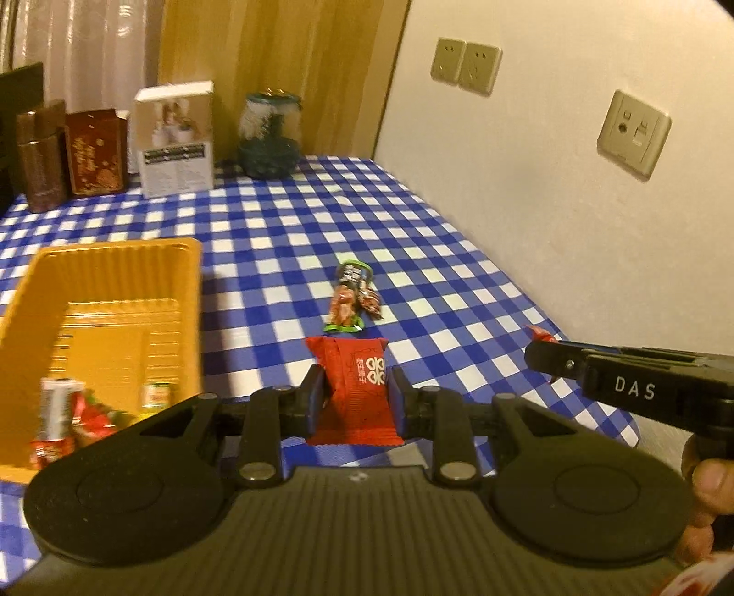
Question: Pixel (x=625, y=344) and pixel (x=330, y=65): how much farther off is the second one? No need to be exact.
Answer: 0.29 meters

Question: Please determine whether pixel (x=617, y=173) is closer to the camera than pixel (x=242, y=248).
Answer: yes

Question: does pixel (x=439, y=59) sit further than 0.3 meters away from the lens
Answer: yes

Question: Can you tell how far pixel (x=285, y=521) is from the camera? No need to be exact.
Answer: 0.05 meters

Question: I'm wondering how far pixel (x=242, y=248) is from pixel (x=285, y=521). No need to be exact.
Answer: 0.44 meters

Question: Distance of pixel (x=166, y=144) relative to pixel (x=330, y=65)? No need to be exact.
Answer: 0.38 meters

Question: Find the distance between pixel (x=166, y=144) and the camera. No need to be exact.
Answer: 0.47 meters

